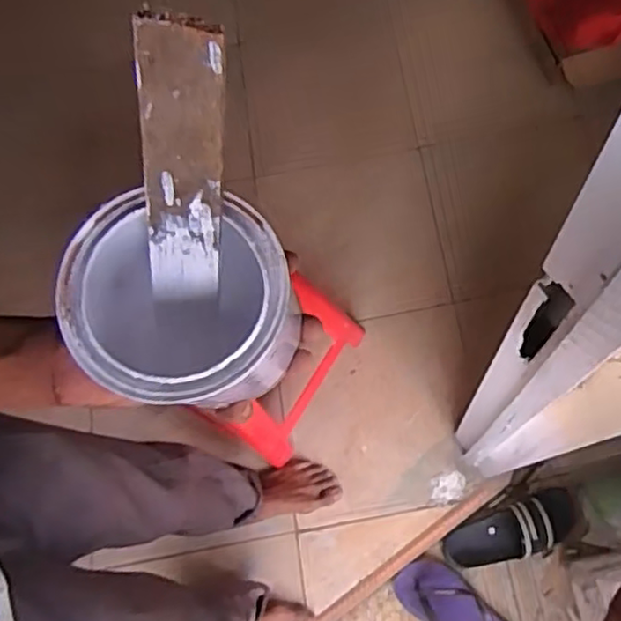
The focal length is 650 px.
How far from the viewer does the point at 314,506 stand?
1303 mm

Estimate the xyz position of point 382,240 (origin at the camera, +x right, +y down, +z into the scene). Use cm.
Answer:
(17.5, -16.9, 152.9)

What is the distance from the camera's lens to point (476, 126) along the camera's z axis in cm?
154.4

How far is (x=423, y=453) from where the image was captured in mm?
1314

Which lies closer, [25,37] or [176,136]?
[176,136]

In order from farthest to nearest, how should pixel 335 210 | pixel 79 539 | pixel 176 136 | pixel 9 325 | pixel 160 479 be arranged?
pixel 335 210 → pixel 160 479 → pixel 79 539 → pixel 9 325 → pixel 176 136

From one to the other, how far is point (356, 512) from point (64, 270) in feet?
3.572

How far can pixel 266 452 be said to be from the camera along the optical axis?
1269 millimetres

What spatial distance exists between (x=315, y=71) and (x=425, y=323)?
0.767 m

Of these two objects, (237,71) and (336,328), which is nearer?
(336,328)

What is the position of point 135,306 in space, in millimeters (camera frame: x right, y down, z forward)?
(-100, -3, 396)

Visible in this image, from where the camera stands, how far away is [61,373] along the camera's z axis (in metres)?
0.426

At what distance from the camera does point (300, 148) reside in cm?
164.5

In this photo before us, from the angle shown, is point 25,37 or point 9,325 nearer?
point 9,325

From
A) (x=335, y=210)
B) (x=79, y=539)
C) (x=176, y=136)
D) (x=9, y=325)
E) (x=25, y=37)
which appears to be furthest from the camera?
(x=25, y=37)

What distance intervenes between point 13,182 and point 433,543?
176.2cm

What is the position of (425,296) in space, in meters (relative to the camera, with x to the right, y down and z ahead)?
(0.259, -0.032, 1.422)

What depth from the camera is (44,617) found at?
586 millimetres

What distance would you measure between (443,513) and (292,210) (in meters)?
0.776

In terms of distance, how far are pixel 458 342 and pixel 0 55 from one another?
1.763 m

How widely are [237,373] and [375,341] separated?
1113mm

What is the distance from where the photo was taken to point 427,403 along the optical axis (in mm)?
1344

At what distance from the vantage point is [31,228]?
2246mm
